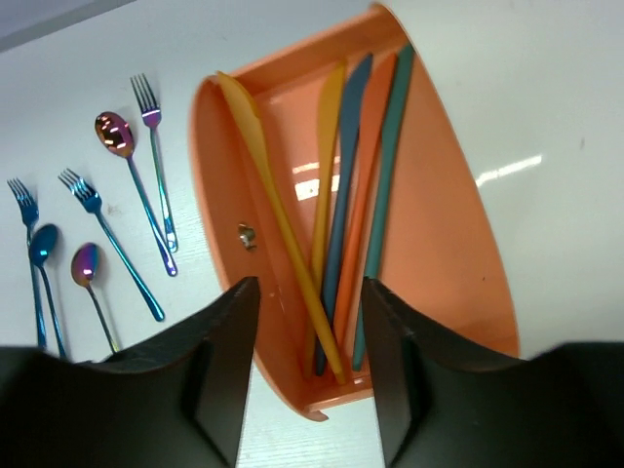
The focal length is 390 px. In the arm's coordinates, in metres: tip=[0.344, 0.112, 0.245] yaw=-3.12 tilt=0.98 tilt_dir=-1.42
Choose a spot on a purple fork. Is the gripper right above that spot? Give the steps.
Purple fork: pixel (148, 104)
Spot straight below the gripper: (334, 282)
Offset right in the image ≈ -0.241 m
Offset up in the image ≈ 0.205 m
Image right, in the arm's axes = (cos(yaw), sin(yaw)) = (cos(-3.12), sin(-3.12)) = (-1.000, -0.022)
Image up, in the arm's axes = (-sin(yaw), cos(yaw)) = (0.022, -1.000)
Move = offset right * image right + offset up * image up = -0.241 * (-1.000, -0.022) + 0.205 * (0.022, -1.000) = (0.246, -0.200) m
Target = tip + move = (0.344, 0.112) + (0.246, -0.200) = (0.590, -0.088) m
Length of the move = sqrt(0.246^2 + (-0.200)^2) = 0.317 m
Lined up (within 0.02 m)? 0.317 >= 0.02, so no
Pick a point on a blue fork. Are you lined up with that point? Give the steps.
Blue fork: pixel (88, 195)
Spot straight below the gripper: (334, 282)
Offset right in the image ≈ -0.319 m
Offset up in the image ≈ 0.101 m
Image right, in the arm's axes = (cos(yaw), sin(yaw)) = (cos(-3.12), sin(-3.12)) = (-1.000, -0.022)
Image up, in the arm's axes = (-sin(yaw), cos(yaw)) = (0.022, -1.000)
Move = offset right * image right + offset up * image up = -0.319 * (-1.000, -0.022) + 0.101 * (0.022, -1.000) = (0.321, -0.094) m
Target = tip + move = (0.344, 0.112) + (0.321, -0.094) = (0.665, 0.018) m
Length of the move = sqrt(0.321^2 + (-0.094)^2) = 0.334 m
Lined up (within 0.02 m)? 0.334 >= 0.02, so no
